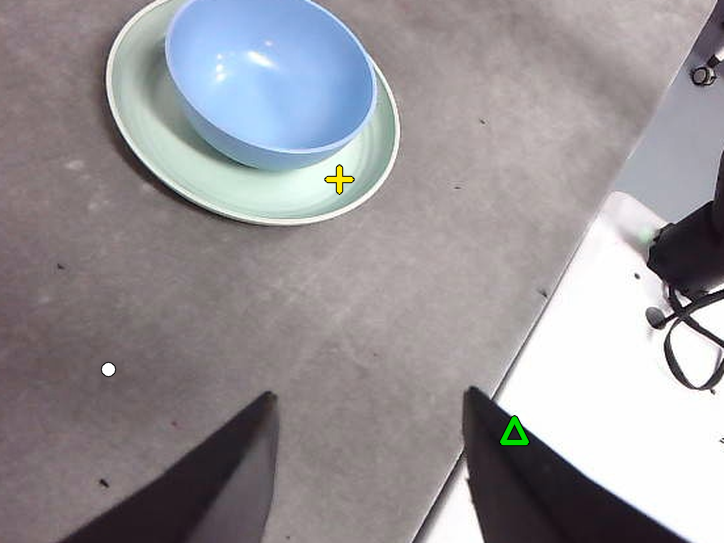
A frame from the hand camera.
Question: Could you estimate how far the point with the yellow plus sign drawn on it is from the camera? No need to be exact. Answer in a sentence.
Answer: I'd say 42 centimeters.

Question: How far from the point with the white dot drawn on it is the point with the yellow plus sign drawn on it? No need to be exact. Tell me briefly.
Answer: Roughly 20 centimeters in a straight line.

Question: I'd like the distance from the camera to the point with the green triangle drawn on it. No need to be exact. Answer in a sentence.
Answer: That's 10 centimeters.

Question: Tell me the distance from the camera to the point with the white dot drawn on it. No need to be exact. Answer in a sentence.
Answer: The point with the white dot drawn on it sits about 32 centimeters away.

